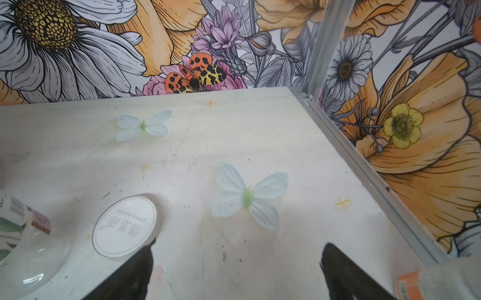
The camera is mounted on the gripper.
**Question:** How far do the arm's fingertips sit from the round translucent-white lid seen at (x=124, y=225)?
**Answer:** Approx. 6.2in

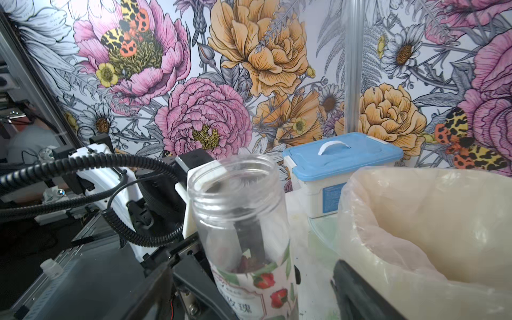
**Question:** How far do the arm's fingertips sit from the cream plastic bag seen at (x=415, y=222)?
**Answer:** Approx. 15.0in

